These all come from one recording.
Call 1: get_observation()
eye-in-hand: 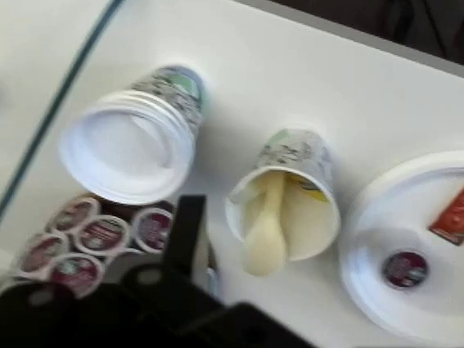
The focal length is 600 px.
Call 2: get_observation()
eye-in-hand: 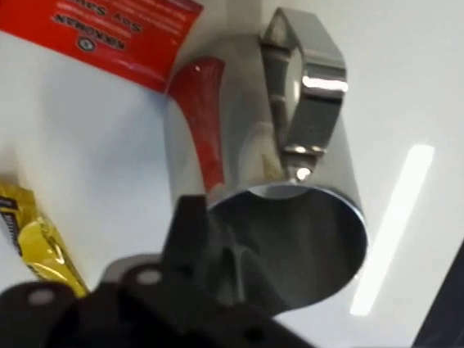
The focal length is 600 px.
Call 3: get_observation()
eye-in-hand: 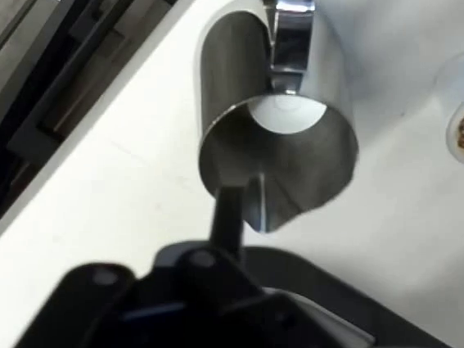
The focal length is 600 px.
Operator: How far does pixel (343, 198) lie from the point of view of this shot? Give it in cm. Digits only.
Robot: 36.7
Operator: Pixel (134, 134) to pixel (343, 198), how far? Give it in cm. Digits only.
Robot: 13.2
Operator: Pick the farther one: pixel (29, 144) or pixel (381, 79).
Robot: pixel (29, 144)
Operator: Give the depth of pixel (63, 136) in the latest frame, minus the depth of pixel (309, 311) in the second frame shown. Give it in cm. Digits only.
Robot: 10.8
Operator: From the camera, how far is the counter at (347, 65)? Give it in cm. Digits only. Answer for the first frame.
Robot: 51.5
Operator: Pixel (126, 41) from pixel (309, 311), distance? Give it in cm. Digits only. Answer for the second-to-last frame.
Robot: 20.4
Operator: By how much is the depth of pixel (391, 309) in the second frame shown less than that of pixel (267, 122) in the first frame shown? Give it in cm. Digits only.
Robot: 18.4
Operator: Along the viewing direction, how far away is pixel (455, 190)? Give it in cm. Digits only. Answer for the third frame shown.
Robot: 36.4
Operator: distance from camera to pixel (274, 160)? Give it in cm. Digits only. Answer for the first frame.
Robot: 47.1
